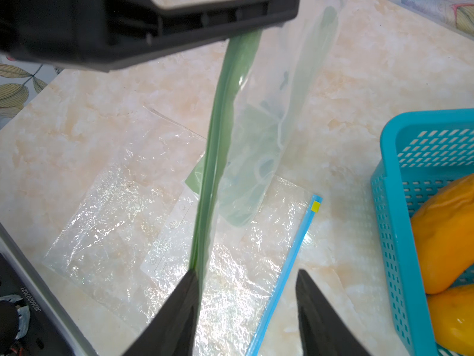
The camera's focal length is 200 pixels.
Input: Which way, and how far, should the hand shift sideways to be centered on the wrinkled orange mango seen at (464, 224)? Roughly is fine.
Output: 22 centimetres to the right
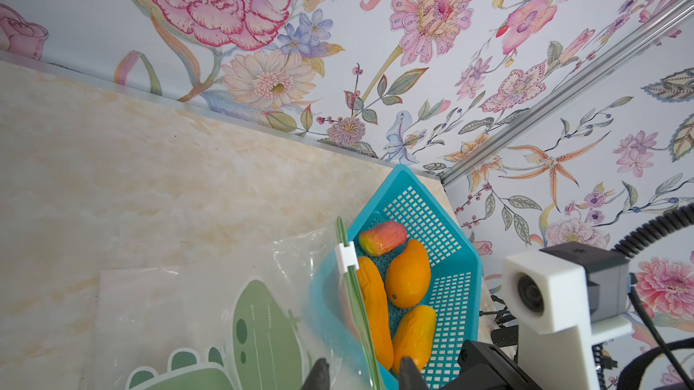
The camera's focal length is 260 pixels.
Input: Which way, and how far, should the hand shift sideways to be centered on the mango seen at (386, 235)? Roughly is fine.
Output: 4 centimetres to the right
